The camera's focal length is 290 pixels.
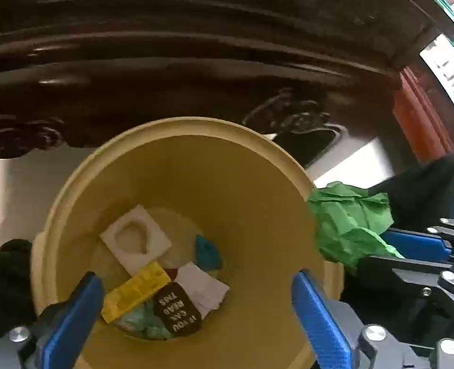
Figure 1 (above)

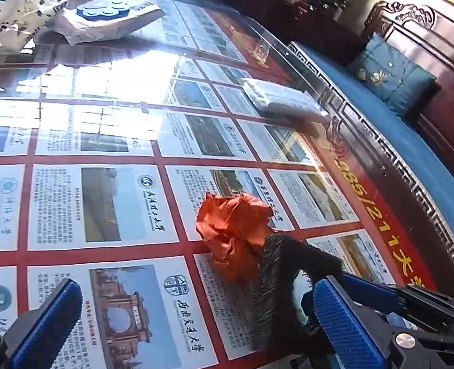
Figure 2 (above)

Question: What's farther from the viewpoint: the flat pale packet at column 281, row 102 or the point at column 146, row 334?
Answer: flat pale packet at column 281, row 102

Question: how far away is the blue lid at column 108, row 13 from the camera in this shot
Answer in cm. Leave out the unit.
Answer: 35.3

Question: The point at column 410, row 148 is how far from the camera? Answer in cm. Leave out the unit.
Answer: 94.0

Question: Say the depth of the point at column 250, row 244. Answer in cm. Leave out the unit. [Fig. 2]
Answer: 16.6

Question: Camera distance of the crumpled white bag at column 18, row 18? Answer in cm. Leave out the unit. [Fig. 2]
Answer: 24.0

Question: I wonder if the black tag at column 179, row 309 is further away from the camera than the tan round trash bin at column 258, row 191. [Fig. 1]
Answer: yes

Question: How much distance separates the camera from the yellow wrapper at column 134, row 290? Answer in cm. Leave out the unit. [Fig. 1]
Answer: 38.7

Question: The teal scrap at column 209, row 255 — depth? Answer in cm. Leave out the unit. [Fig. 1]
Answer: 47.5

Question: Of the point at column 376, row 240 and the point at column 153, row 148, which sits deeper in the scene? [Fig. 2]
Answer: point at column 376, row 240

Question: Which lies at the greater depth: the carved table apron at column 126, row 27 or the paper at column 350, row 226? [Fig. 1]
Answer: carved table apron

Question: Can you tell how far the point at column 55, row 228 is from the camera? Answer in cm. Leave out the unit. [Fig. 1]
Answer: 18.7

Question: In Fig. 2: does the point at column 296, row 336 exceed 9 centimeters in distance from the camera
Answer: yes

